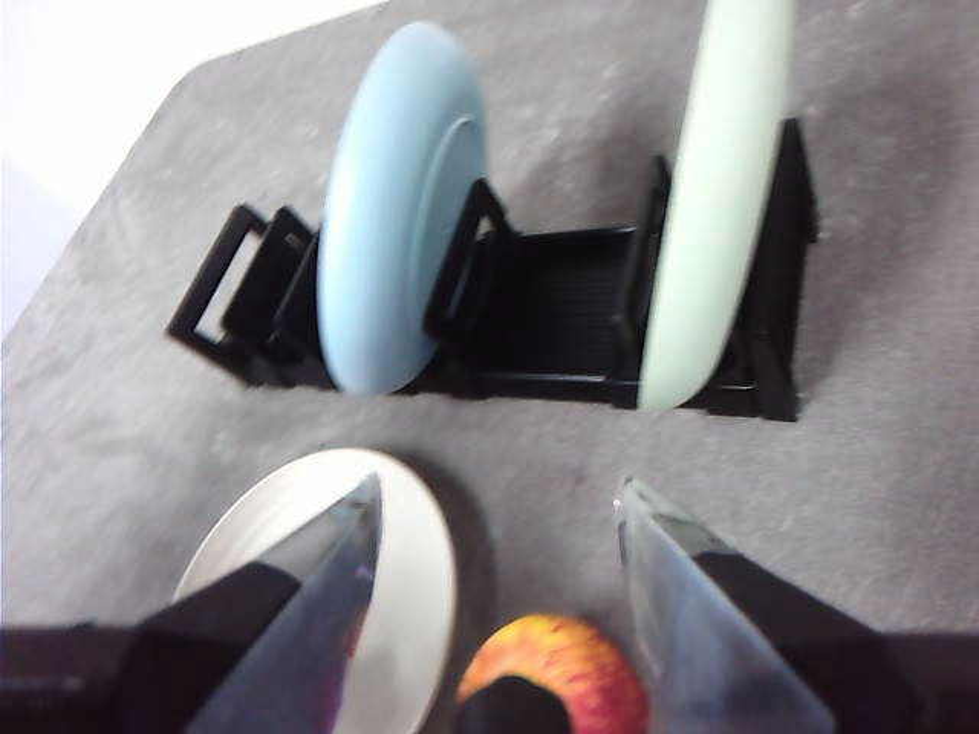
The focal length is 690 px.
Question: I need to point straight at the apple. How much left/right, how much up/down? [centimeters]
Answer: Right by 2.1cm; down by 12.9cm.

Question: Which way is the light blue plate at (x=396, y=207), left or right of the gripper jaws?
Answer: Left.

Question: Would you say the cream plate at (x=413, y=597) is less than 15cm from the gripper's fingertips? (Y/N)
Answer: N.

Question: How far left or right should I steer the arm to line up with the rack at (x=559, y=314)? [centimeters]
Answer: Right by 3.6cm.

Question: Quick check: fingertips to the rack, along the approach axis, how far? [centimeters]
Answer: Roughly 29.2cm.

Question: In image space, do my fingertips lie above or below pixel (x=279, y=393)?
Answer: Below.

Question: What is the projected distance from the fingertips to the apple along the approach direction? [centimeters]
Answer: Roughly 8.4cm.

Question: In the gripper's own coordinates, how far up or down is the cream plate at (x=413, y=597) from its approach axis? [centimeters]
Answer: Down by 17.8cm.

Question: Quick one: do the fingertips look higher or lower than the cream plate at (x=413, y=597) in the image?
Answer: Higher.

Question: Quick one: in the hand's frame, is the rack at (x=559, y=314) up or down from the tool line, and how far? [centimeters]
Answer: Down by 5.2cm.

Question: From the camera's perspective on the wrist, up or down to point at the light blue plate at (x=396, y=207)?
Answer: Up.

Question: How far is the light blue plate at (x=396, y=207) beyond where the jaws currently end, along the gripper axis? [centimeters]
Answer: Roughly 18.6cm.

